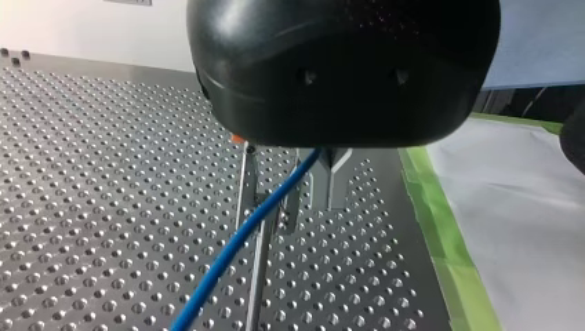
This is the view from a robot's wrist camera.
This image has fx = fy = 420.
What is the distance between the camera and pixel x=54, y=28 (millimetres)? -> Estimated at 955 mm.
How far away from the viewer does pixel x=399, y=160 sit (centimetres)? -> Somewhere near 52.3 cm.
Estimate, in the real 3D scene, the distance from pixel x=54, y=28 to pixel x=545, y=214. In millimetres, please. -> It comes to 1035 mm.
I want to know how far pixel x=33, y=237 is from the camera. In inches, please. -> Close to 13.4 in.
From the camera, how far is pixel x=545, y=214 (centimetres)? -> Maybe 49.6 cm.
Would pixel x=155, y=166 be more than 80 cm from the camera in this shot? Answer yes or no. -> no
